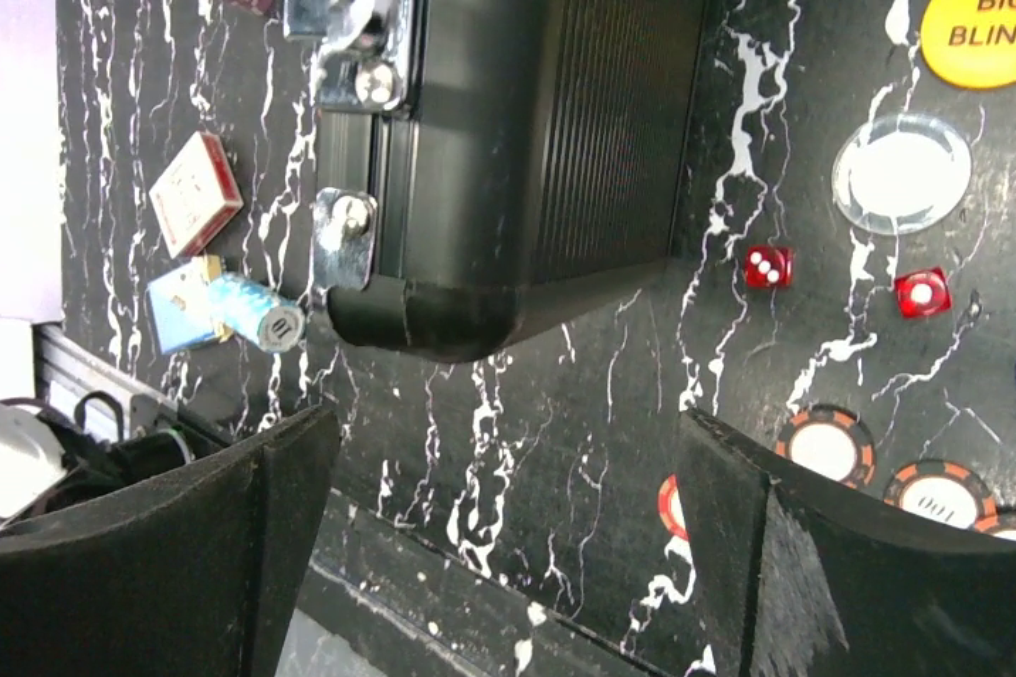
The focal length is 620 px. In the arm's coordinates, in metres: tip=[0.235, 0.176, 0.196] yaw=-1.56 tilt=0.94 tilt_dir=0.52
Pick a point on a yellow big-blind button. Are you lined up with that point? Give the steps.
Yellow big-blind button: at (989, 39)
Where the gripper would land, going straight down: (719, 353)
Error right in the image ~ 0.102 m
Error up in the image ~ 0.125 m
Image right, in the arm's axes = (cos(yaw), sin(yaw)) = (cos(-1.56), sin(-1.56)) = (0.011, -1.000)
Image up, in the arm's axes = (-sin(yaw), cos(yaw)) = (1.000, 0.011)
Move = error right * image right + error up * image up = 0.102 * (0.011, -1.000) + 0.125 * (1.000, 0.011) = (0.126, -0.101) m
Target = tip + move = (0.235, 0.176) + (0.126, -0.101) = (0.361, 0.075) m
Distance to move = sqrt(0.126**2 + (-0.101)**2) = 0.161 m
Lined up (within 0.02 m)? 0.161 >= 0.02, so no
